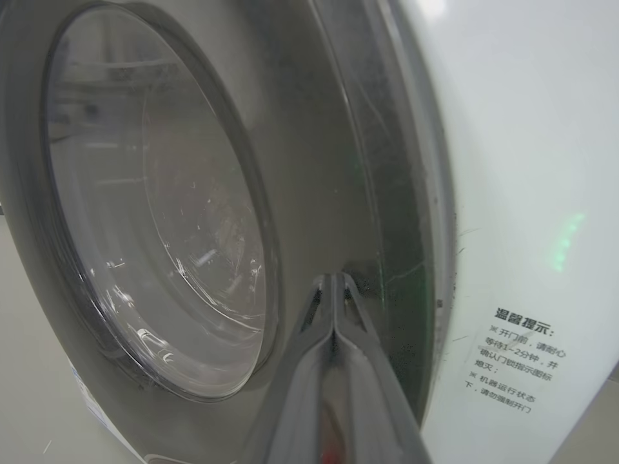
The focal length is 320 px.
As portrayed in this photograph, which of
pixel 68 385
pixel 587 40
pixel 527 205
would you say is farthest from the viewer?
pixel 68 385

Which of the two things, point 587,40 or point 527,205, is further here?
point 527,205

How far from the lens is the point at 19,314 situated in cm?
81.3

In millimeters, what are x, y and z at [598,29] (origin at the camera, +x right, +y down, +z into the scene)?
(86, -60, 86)

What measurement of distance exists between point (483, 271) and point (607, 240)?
0.042 meters

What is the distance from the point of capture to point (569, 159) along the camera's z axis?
0.099 metres

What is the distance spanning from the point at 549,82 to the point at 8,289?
1.243 meters

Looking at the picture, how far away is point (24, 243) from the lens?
31.4cm

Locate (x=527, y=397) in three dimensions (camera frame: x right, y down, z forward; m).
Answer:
(0.091, 0.070, 0.126)

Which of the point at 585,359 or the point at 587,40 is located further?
the point at 585,359

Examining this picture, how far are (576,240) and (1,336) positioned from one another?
1076 mm

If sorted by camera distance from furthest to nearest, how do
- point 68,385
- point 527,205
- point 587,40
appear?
point 68,385 > point 527,205 > point 587,40

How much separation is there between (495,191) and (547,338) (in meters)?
0.060

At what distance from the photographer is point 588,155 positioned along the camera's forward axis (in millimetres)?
95

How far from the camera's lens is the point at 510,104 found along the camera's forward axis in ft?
0.341

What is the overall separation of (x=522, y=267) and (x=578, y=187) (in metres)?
0.034

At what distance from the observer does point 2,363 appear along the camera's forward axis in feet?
2.227

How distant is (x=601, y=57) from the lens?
87 mm

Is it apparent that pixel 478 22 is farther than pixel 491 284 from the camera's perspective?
No

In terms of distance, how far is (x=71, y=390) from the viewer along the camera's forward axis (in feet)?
2.102

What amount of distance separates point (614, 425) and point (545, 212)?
36.80 inches

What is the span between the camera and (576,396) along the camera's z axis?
0.381 ft

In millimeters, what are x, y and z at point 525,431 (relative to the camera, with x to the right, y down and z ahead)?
(94, 87, 131)
